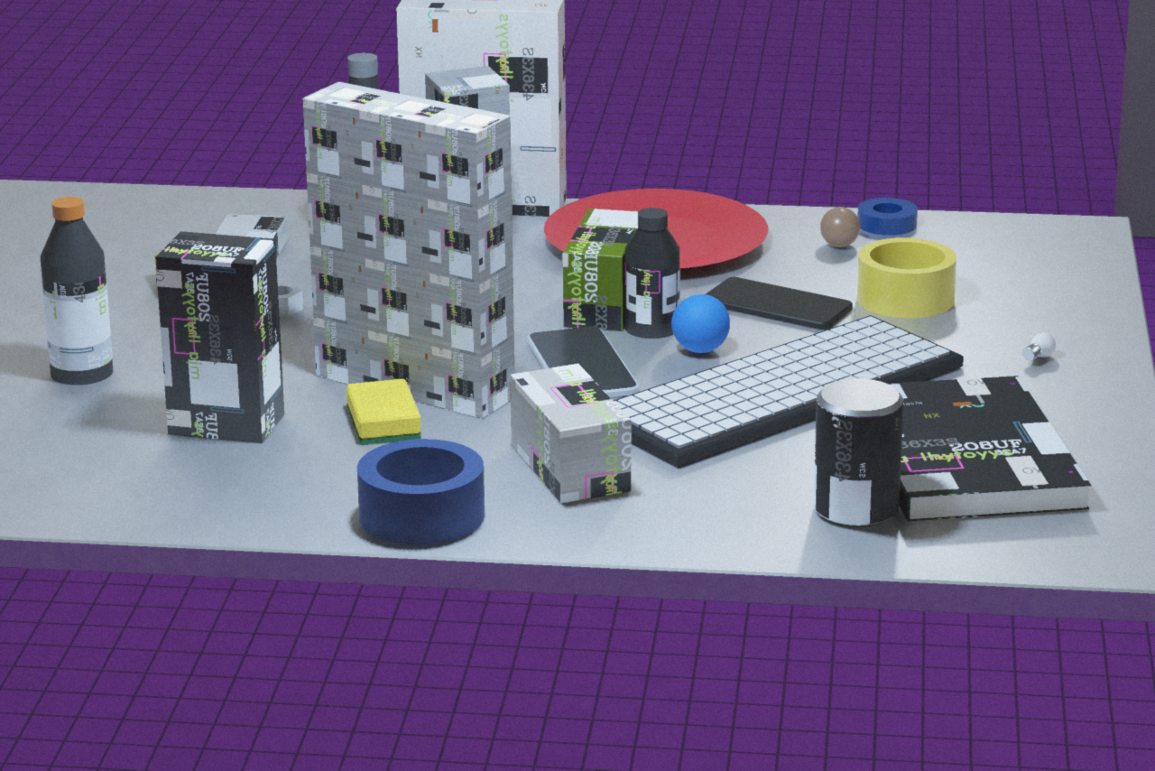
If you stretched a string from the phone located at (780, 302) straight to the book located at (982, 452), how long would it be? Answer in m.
About 0.42 meters
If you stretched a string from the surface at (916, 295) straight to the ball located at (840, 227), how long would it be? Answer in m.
About 0.19 meters
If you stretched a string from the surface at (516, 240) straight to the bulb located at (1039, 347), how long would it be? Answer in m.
About 0.61 meters
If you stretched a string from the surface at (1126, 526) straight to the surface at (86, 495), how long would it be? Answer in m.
About 0.91 meters
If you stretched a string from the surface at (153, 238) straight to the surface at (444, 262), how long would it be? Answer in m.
About 0.58 meters
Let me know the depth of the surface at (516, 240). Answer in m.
About 3.11 meters
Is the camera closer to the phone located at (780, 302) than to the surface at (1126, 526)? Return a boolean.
False
